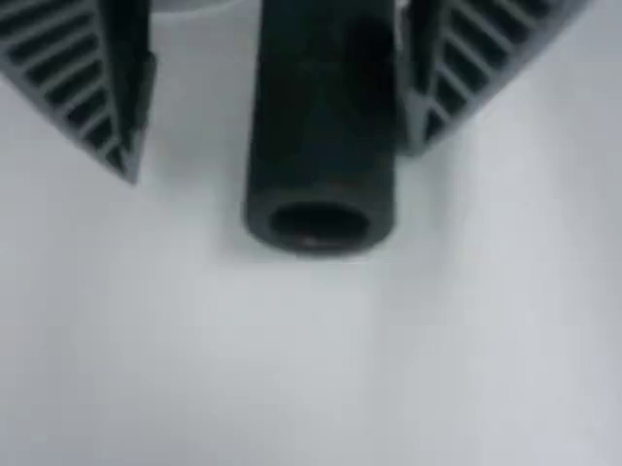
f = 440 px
<question>Looking at this photo, what's the depth of the surface at (x=271, y=91)? Tell me briefly.</question>
<answer>Around 9.0cm.</answer>
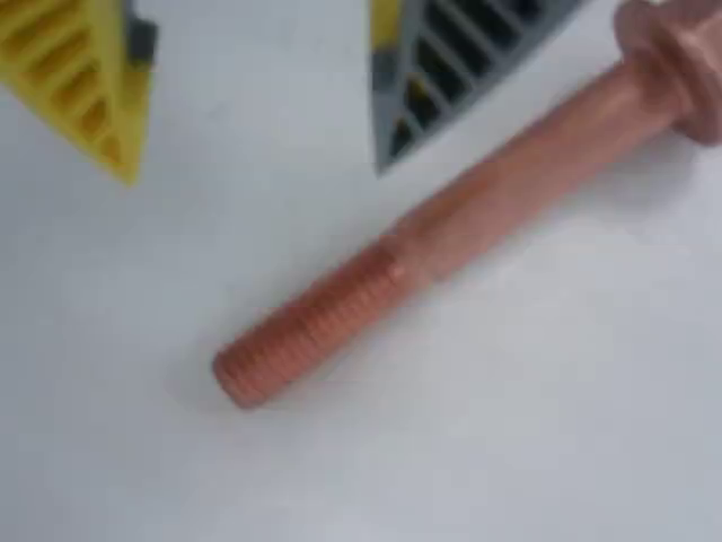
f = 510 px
<question>Looking at this photo, what's the depth of the surface at (x=362, y=342)? Tell me briefly.</question>
<answer>Around 15.8cm.</answer>
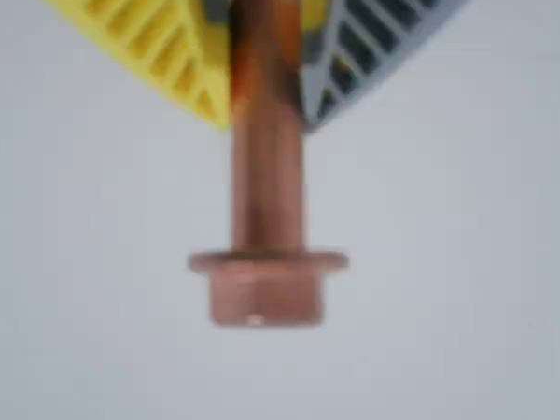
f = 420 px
<question>Looking at this photo, what's the depth of the surface at (x=493, y=352)? Tell me briefly.</question>
<answer>Around 40.6cm.</answer>
